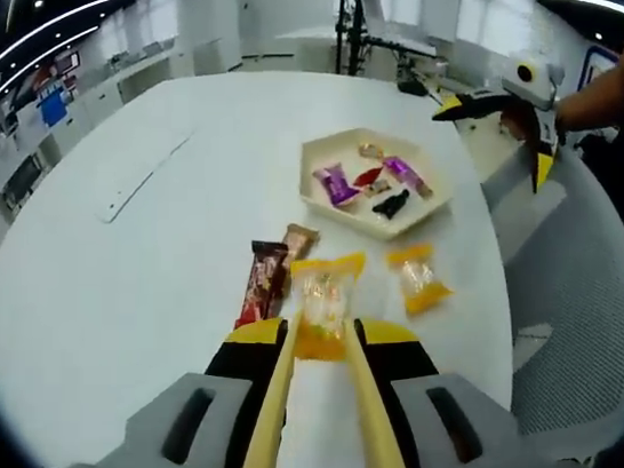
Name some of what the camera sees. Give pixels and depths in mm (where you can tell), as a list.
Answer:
- table (106, 290)
- cream hexagonal tray (369, 221)
- flat white strip (140, 181): 351 mm
- grey mesh chair (586, 323)
- yellow wrapped candy (322, 308): 131 mm

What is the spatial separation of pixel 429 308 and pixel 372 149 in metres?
0.255

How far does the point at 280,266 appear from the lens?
0.227m

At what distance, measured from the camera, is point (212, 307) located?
0.225 metres

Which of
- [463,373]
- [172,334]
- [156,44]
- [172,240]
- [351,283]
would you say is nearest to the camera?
[351,283]

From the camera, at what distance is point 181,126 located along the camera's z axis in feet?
1.557

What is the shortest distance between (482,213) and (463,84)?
104.64 inches

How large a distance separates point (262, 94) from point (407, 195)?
50.2 cm

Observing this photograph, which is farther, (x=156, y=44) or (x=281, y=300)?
(x=156, y=44)

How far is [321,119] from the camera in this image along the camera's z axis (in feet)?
1.511

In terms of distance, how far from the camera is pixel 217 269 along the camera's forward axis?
0.252 meters

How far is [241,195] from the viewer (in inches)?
12.70

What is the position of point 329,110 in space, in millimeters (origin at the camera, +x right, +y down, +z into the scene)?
(39, -276, 491)

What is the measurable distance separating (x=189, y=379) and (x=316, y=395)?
0.510 ft

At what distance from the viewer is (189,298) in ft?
0.752

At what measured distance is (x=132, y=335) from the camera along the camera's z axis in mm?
195

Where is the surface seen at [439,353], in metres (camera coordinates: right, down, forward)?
(0.121, 0.117, 0.190)

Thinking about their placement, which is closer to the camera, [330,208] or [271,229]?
[330,208]
